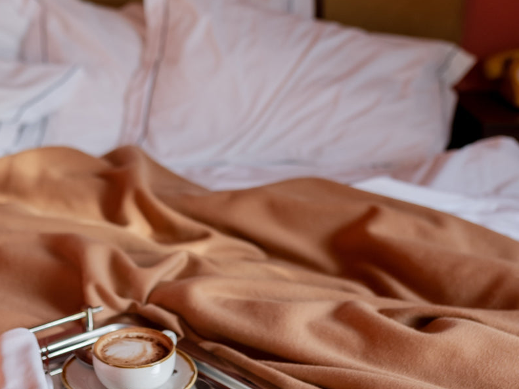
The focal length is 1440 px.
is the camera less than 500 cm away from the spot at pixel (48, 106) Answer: Yes
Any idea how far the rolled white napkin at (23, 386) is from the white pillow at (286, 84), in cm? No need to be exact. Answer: Approx. 120 cm
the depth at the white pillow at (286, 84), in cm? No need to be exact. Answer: Approx. 261 cm
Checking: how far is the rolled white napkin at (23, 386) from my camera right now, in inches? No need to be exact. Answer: Approx. 61 in
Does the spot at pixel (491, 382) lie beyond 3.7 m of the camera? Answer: No
